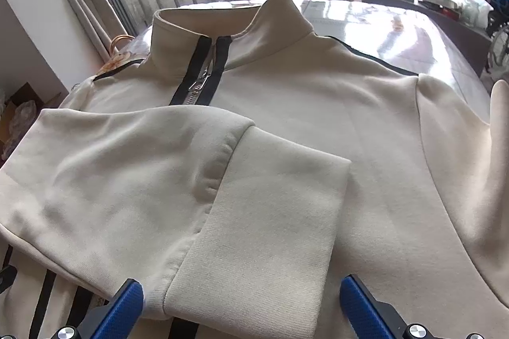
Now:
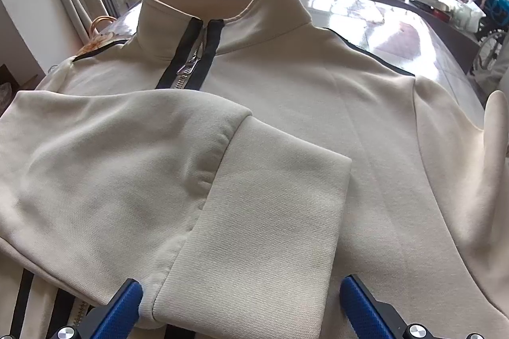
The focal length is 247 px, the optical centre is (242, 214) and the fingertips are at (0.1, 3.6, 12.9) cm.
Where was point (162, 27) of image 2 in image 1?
[173, 46]
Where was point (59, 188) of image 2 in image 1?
[81, 197]
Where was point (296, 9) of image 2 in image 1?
[296, 20]
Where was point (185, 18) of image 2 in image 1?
[194, 37]
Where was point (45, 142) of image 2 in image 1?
[68, 156]
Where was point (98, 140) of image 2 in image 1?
[116, 153]
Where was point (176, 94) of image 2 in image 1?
[186, 110]
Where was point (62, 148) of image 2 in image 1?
[84, 161]
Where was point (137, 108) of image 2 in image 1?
[151, 124]
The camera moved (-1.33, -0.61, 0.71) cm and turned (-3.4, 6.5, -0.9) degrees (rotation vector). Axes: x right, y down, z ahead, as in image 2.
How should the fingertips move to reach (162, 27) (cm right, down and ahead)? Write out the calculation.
Match in image 1: (173, 46)
Lens distortion: too large to triangulate
Depth by eye ~ 17.9 cm
Right of the camera ~ -7.8 cm
Down from the camera ~ -18.3 cm
From the fingertips = (right, down, depth) - fingertips = (-7.8, -18.3, 17.9) - (0.1, 3.6, 12.9) = (-7.9, -21.9, 5.0) cm
Between the fingers? no
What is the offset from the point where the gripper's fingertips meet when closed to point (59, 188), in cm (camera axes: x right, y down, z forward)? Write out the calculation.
Match in image 1: (81, 197)
Lens distortion: too large to triangulate
Depth by eye ~ 13.4 cm
Right of the camera ~ -12.5 cm
Down from the camera ~ -1.8 cm
From the fingertips = (right, down, depth) - fingertips = (-12.5, -1.8, 13.4) - (0.1, 3.6, 12.9) = (-12.6, -5.4, 0.5) cm
Between the fingers? no
